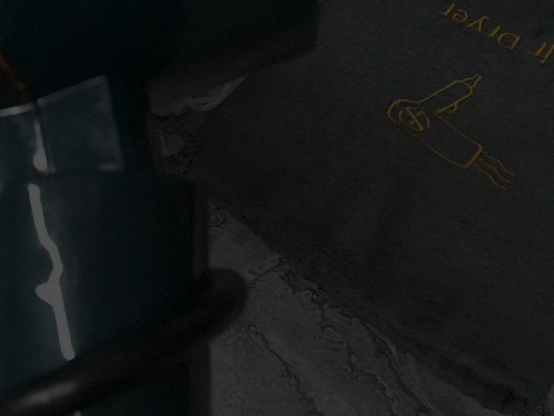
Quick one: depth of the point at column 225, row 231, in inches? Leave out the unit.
12.5

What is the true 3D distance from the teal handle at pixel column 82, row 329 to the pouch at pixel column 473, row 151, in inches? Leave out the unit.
13.0

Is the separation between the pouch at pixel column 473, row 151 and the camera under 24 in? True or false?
True

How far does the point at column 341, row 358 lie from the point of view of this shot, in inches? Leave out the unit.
11.4

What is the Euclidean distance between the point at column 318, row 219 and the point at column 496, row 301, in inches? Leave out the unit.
3.6

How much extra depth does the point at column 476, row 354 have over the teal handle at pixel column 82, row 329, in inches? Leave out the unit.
9.3

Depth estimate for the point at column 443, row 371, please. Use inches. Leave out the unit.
11.5

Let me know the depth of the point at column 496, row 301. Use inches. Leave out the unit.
12.5

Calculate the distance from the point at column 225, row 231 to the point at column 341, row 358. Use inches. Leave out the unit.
3.3

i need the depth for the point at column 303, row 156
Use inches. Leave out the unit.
13.8

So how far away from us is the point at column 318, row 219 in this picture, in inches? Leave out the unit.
12.9

